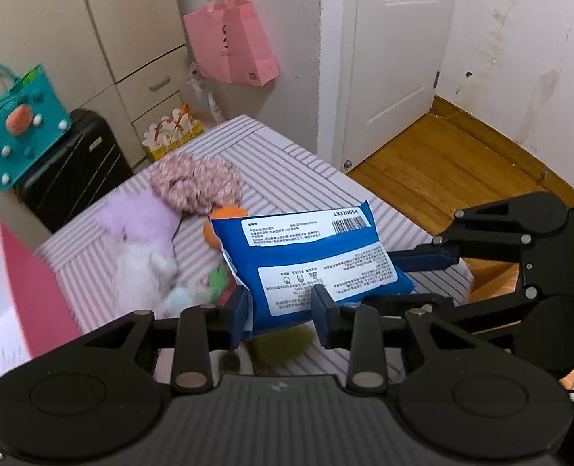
If you measured from the camera, would the striped tabletop at <286, 167> or the green toy at <282, 347> be closer? Answer: green toy
Camera-to-floral cloth at <197, 188> range? [inches] Just the number. Answer: 11.6
Does the blue pack at <310, 264> lie farther from the camera than the lilac plush at <137, 216>? True or false? Answer: false
What depth would a depth sensor at the camera report for point <483, 60>? [inches] Just the number. Answer: 41.6
If you stretched a string from the lilac plush at <137, 216> straight to point <128, 424>, how long would it be? [inches] Just the number. Answer: 11.2
